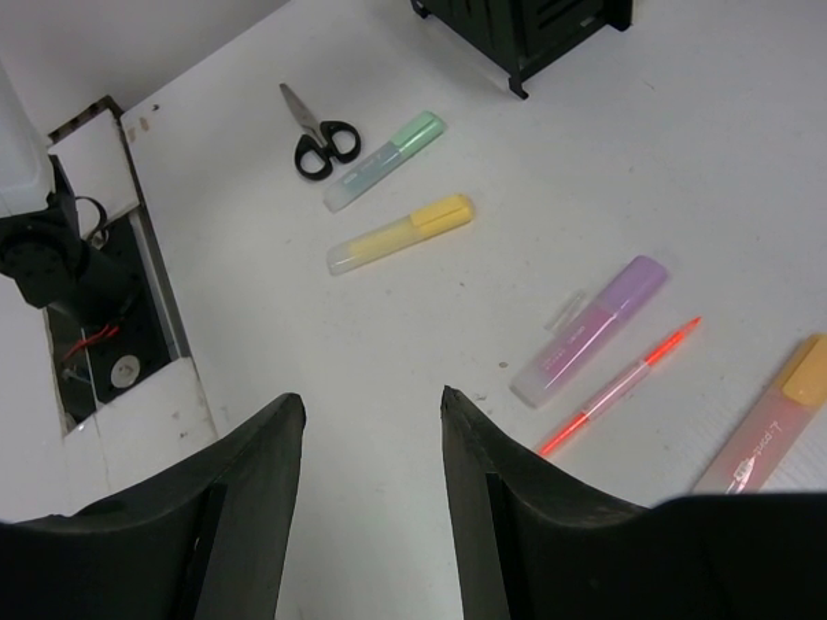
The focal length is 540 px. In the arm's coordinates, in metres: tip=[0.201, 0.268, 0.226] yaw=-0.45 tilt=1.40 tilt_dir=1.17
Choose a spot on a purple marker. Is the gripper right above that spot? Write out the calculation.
Purple marker: at (590, 329)
Going straight down, the gripper lands at: (488, 528)
Error right in the image ≈ 0.078 m
Error up in the image ≈ 0.109 m
Image right, in the arm's axes = (cos(yaw), sin(yaw)) = (cos(-0.45), sin(-0.45)) = (0.900, -0.435)
Image up, in the arm's axes = (-sin(yaw), cos(yaw)) = (0.435, 0.900)
Move = error right · image right + error up · image up = 0.078 · (0.900, -0.435) + 0.109 · (0.435, 0.900) = (0.118, 0.064) m
New position = tip + move = (0.201, 0.268) + (0.118, 0.064) = (0.319, 0.332) m
Length of the move = √(0.118² + 0.064²) = 0.134 m
Lined up (within 0.02 m)? 0.134 ≥ 0.02, so no
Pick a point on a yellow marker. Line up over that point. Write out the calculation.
Yellow marker: at (399, 233)
Going straight down, the gripper lands at: (488, 528)
Error right in the image ≈ -0.044 m
Error up in the image ≈ 0.217 m
Image right, in the arm's axes = (cos(yaw), sin(yaw)) = (cos(-0.45), sin(-0.45)) = (0.900, -0.435)
Image up, in the arm's axes = (-sin(yaw), cos(yaw)) = (0.435, 0.900)
Move = error right · image right + error up · image up = -0.044 · (0.900, -0.435) + 0.217 · (0.435, 0.900) = (0.055, 0.214) m
New position = tip + move = (0.201, 0.268) + (0.055, 0.214) = (0.256, 0.482) m
Length of the move = √(0.055² + 0.214²) = 0.221 m
Already lined up (within 0.02 m)? 0.221 ≥ 0.02, so no
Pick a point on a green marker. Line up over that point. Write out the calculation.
Green marker: at (386, 161)
Going straight down, the gripper lands at: (488, 528)
Error right in the image ≈ -0.053 m
Error up in the image ≈ 0.296 m
Image right, in the arm's axes = (cos(yaw), sin(yaw)) = (cos(-0.45), sin(-0.45)) = (0.900, -0.435)
Image up, in the arm's axes = (-sin(yaw), cos(yaw)) = (0.435, 0.900)
Move = error right · image right + error up · image up = -0.053 · (0.900, -0.435) + 0.296 · (0.435, 0.900) = (0.081, 0.289) m
New position = tip + move = (0.201, 0.268) + (0.081, 0.289) = (0.282, 0.557) m
Length of the move = √(0.081² + 0.289²) = 0.300 m
Already lined up (within 0.02 m)? 0.300 ≥ 0.02, so no
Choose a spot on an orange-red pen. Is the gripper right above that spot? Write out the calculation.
Orange-red pen: at (619, 388)
Going straight down, the gripper lands at: (488, 528)
Error right in the image ≈ 0.087 m
Error up in the image ≈ 0.072 m
Image right, in the arm's axes = (cos(yaw), sin(yaw)) = (cos(-0.45), sin(-0.45)) = (0.900, -0.435)
Image up, in the arm's axes = (-sin(yaw), cos(yaw)) = (0.435, 0.900)
Move = error right · image right + error up · image up = 0.087 · (0.900, -0.435) + 0.072 · (0.435, 0.900) = (0.110, 0.027) m
New position = tip + move = (0.201, 0.268) + (0.110, 0.027) = (0.311, 0.295) m
Length of the move = √(0.110² + 0.027²) = 0.113 m
Lined up (within 0.02 m)? 0.113 ≥ 0.02, so no
